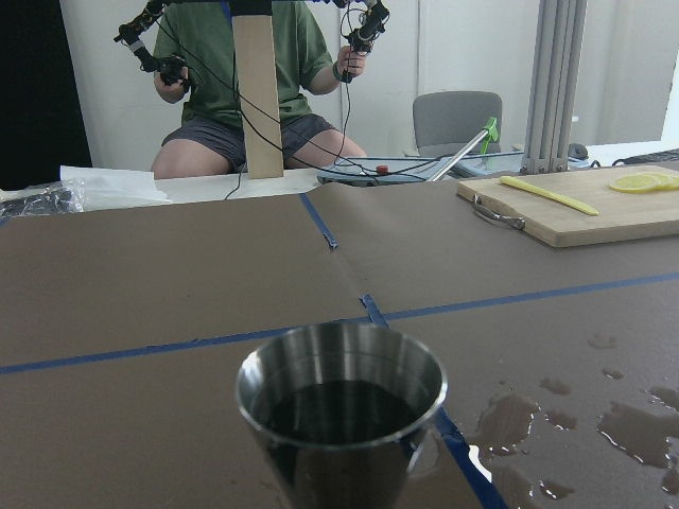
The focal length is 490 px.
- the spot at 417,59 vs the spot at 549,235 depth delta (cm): 209.1
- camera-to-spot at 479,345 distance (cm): 33.6
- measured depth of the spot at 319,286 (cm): 43.2
